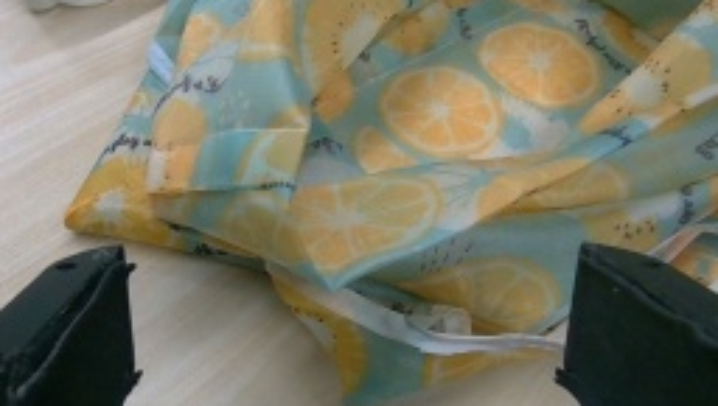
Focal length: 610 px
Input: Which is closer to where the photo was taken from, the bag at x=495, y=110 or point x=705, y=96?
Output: Point x=705, y=96.
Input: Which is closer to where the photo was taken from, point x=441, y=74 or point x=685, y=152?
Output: Point x=685, y=152.
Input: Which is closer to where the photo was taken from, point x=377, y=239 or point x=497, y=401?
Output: Point x=377, y=239.
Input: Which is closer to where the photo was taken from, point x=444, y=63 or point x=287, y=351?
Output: Point x=287, y=351.
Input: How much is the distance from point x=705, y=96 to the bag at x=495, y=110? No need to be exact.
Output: 9 cm.
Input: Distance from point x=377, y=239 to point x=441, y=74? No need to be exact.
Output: 13 cm.
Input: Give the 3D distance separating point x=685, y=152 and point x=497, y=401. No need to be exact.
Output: 9 cm.
